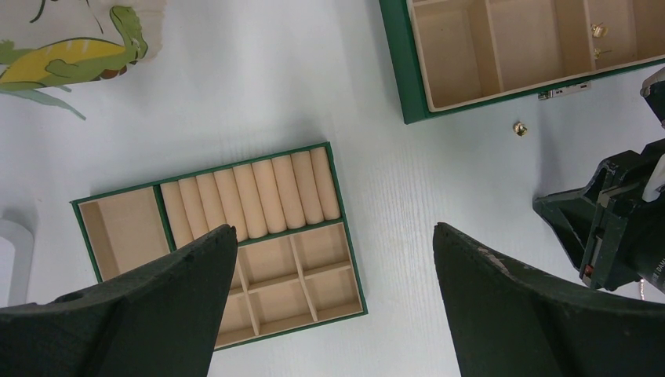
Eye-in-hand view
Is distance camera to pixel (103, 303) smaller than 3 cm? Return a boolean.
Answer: false
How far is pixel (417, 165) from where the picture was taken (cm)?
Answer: Maybe 31.0 cm.
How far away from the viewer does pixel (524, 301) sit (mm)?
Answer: Roughly 76 mm from the viewpoint.
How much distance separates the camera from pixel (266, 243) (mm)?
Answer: 298 mm from the camera.
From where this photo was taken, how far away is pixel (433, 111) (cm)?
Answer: 24.7 cm, roughly.
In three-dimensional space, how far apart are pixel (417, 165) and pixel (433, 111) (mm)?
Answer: Roughly 72 mm.
